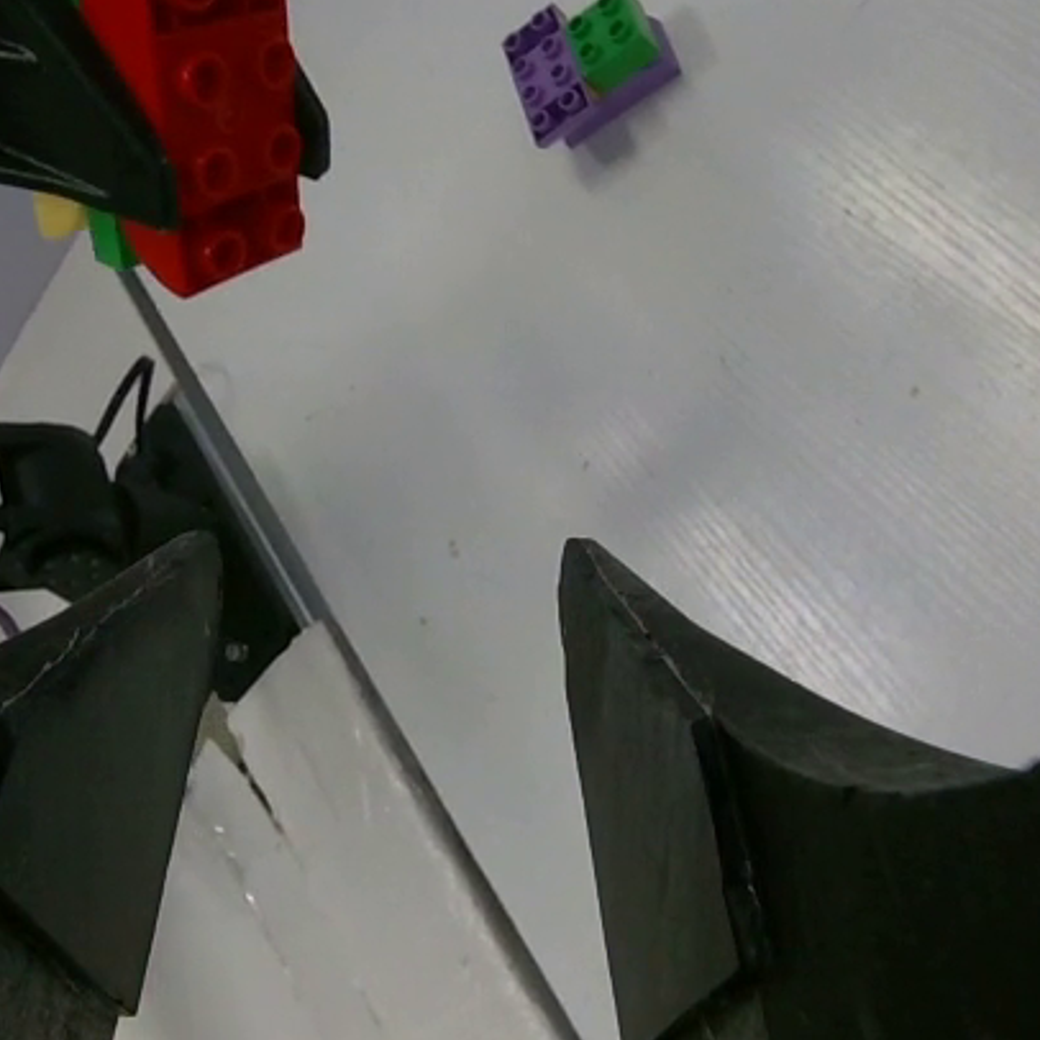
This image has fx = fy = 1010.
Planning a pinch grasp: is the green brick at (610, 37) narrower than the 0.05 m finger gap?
yes
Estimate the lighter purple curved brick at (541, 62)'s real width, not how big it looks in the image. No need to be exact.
roughly 0.03 m
